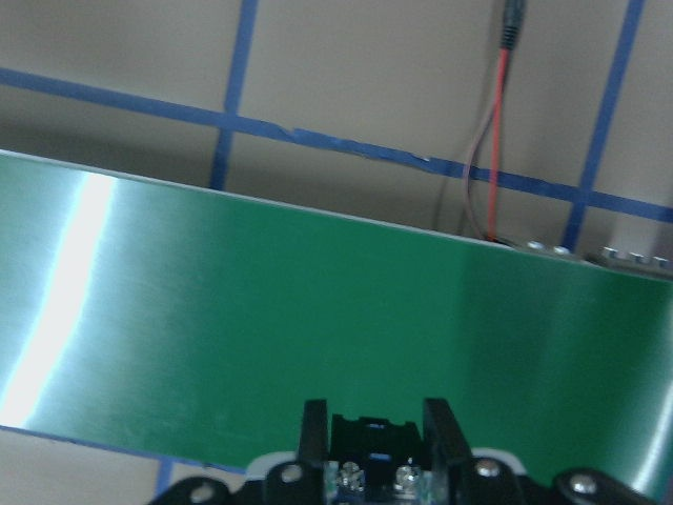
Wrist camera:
viewer distance to the spot at pixel column 205, row 147:
0.32m
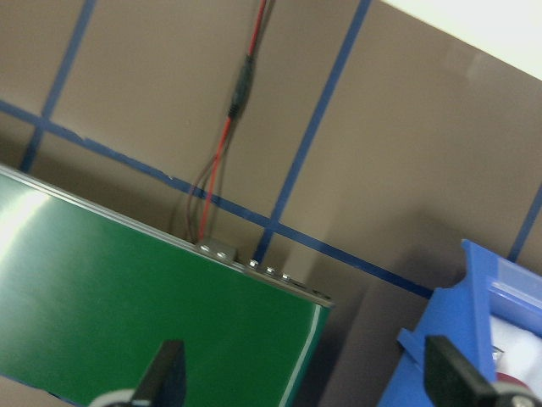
viewer distance to the spot at pixel column 187, row 166:
0.38m
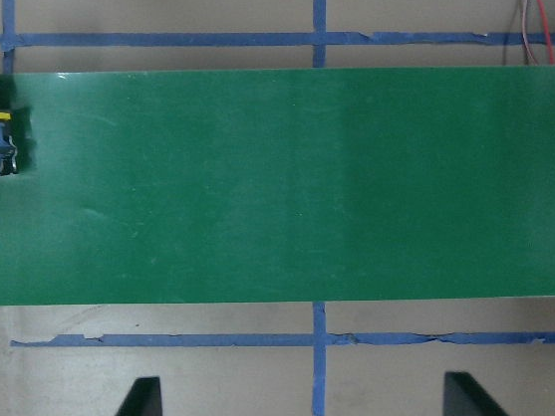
viewer distance to the spot at pixel column 479, row 390:
0.13m
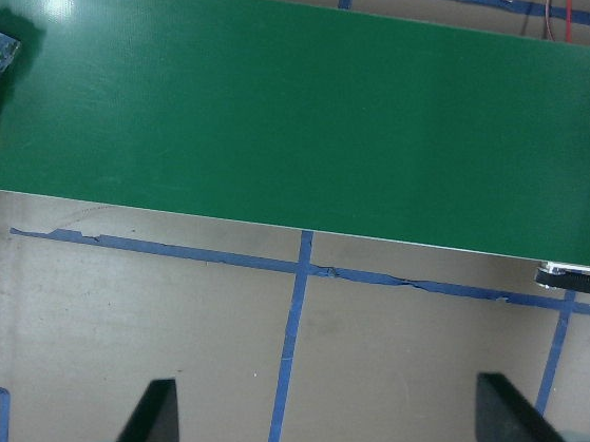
viewer distance to the spot at pixel column 75, row 180:
0.34m
